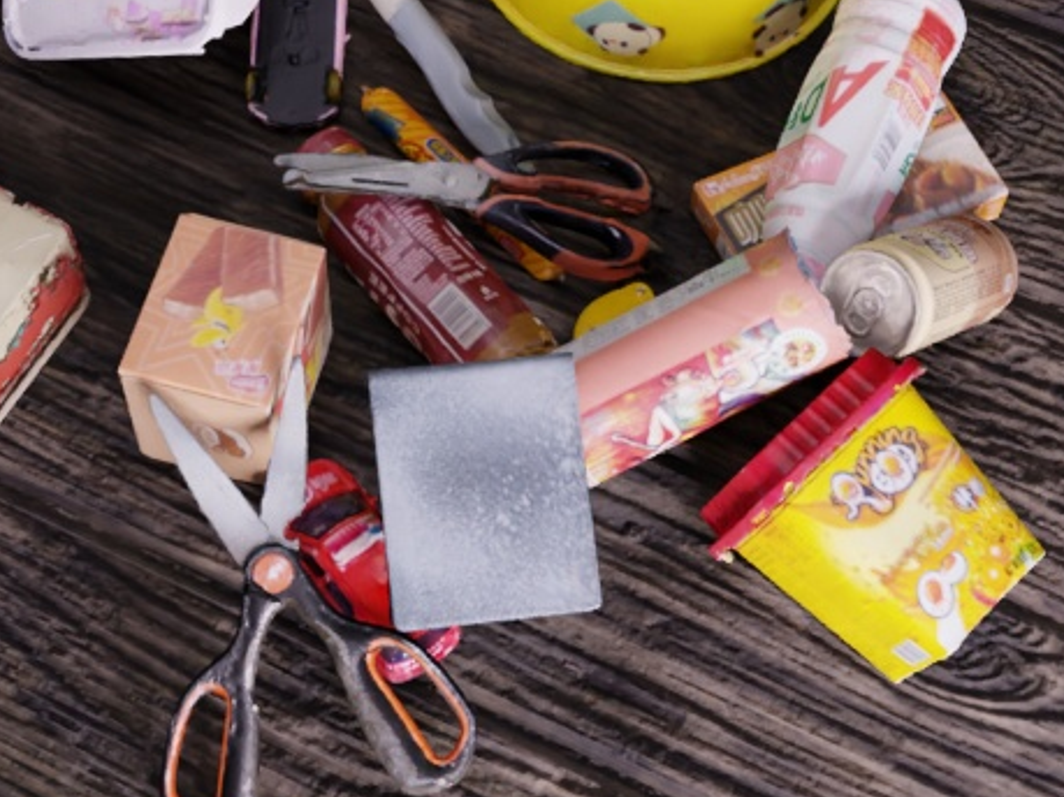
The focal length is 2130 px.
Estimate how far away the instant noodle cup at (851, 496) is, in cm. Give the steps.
Edge pixels: (775, 435), (971, 635)
Real size ≈ 13.3 cm
Size in pixels = √((971 − 775)² + (635 − 435)²) = 280 px
Depth = focal length × real size / size in pixels = 2130 × 13.3 / 280 = 101.2 cm
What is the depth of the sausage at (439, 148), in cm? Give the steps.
Edge pixels: (363, 88), (562, 275)
Real size ≈ 14.8 cm
Size in pixels = √((562 − 363)² + (275 − 88)²) = 273 px
Depth = focal length × real size / size in pixels = 2130 × 14.8 / 273 = 115.5 cm
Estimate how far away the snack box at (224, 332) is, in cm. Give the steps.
Edge pixels: (248, 228), (165, 463)
Real size ≈ 12.5 cm
Size in pixels = √((248 − 165)² + (463 − 228)²) = 249 px
Depth = focal length × real size / size in pixels = 2130 × 12.5 / 249 = 106.9 cm
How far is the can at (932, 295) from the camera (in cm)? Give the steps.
Edge pixels: (837, 322), (1012, 246)
Real size ≈ 9.5 cm
Size in pixels = √((1012 − 837)² + (322 − 246)²) = 191 px
Depth = focal length × real size / size in pixels = 2130 × 9.5 / 191 = 105.9 cm
